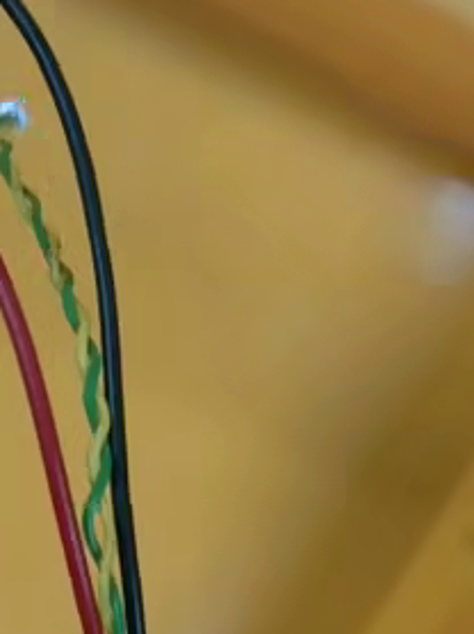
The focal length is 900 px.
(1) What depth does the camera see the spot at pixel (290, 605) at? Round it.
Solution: around 23 cm
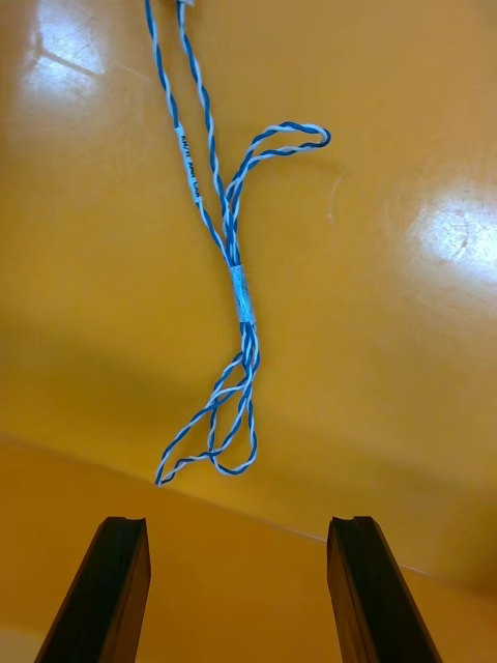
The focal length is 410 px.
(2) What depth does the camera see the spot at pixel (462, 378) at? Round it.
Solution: around 16 cm
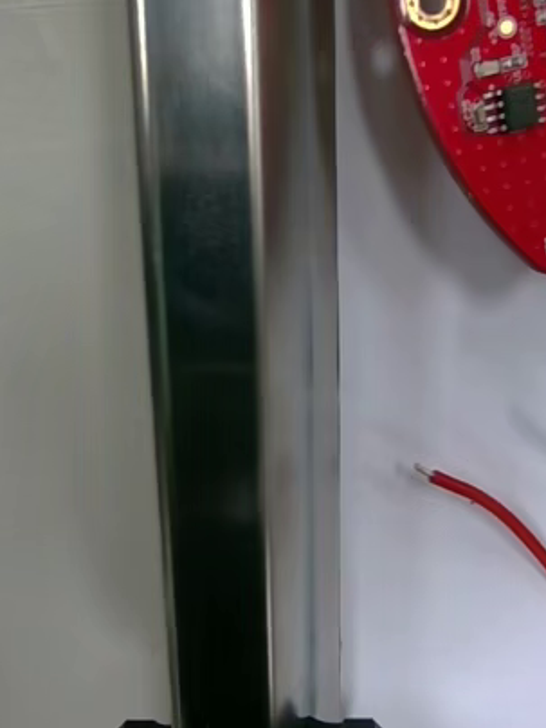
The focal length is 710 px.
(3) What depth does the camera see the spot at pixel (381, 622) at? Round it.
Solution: around 11 cm
